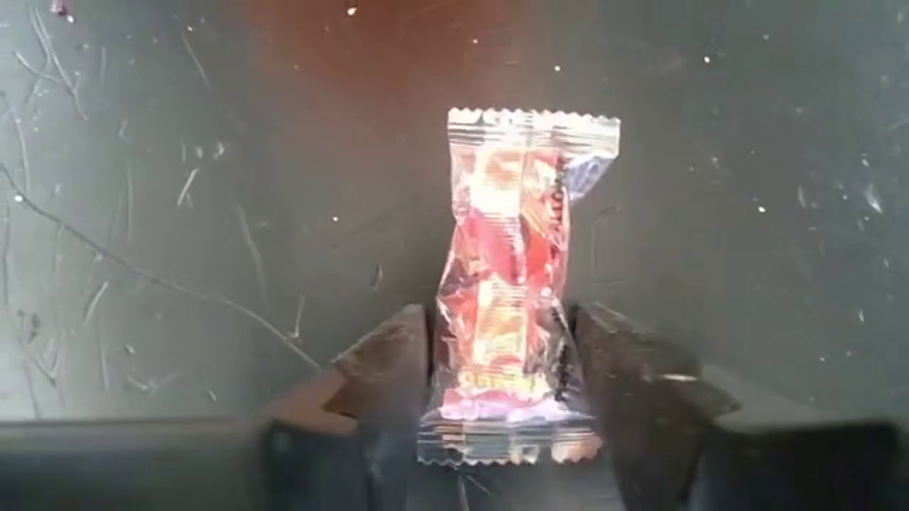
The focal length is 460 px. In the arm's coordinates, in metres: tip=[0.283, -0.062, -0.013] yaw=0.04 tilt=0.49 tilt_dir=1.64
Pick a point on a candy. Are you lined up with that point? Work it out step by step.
Candy: pixel (514, 284)
Where the gripper would land: (498, 331)
Offset right in the picture ≈ 0.002 m
Offset up in the picture ≈ 0.011 m
Picture right, in the arm's axes = (cos(yaw), sin(yaw)) = (cos(0.04), sin(0.04)) = (0.999, 0.040)
Picture up, in the arm's axes = (-sin(yaw), cos(yaw)) = (-0.040, 0.999)
Move = offset right × picture right + offset up × picture up = 0.002 × (0.999, 0.040) + 0.011 × (-0.040, 0.999) = (0.002, 0.011) m
Target = tip + move = (0.283, -0.062) + (0.002, 0.011) = (0.285, -0.051) m
Length of the move = √(0.002² + 0.011²) = 0.011 m
Lined up (within 0.02 m)? 0.011 < 0.02, so yes
